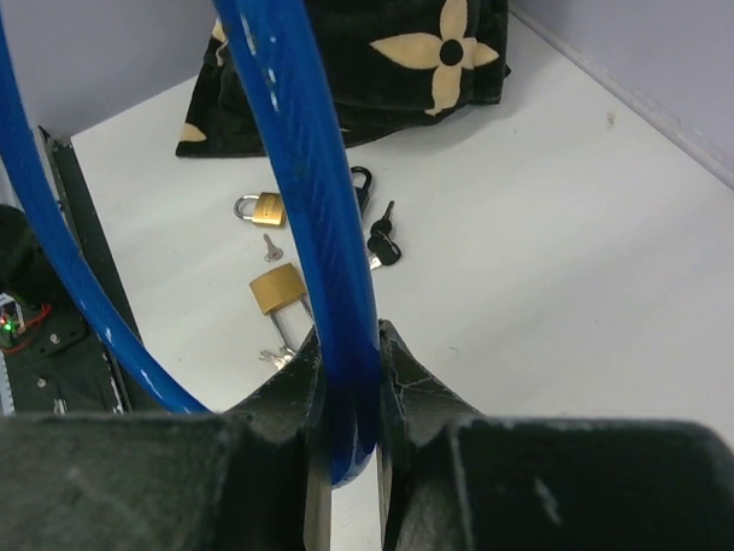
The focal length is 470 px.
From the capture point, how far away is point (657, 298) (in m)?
0.514

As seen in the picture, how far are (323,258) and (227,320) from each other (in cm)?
50.2

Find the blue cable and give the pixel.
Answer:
[321, 262]

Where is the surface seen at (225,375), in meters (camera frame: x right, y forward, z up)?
(-0.159, 0.529, -0.113)

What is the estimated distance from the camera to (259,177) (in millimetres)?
652

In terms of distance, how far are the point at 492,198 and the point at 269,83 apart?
554 millimetres

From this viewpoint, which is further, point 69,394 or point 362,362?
point 69,394

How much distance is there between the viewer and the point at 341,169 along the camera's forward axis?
0.082 m

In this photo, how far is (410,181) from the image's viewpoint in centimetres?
62.0

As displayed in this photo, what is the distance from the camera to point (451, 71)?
56.1cm

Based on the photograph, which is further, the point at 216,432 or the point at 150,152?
the point at 150,152

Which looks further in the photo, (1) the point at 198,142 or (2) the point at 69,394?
(1) the point at 198,142

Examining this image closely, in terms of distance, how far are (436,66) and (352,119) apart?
4.93 inches

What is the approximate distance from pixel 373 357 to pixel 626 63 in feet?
2.238

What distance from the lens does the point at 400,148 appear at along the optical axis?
645 millimetres

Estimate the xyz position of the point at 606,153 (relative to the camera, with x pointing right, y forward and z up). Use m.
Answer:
(0.309, 0.606, 0.157)

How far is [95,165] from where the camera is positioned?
0.699m

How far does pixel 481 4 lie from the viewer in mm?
558
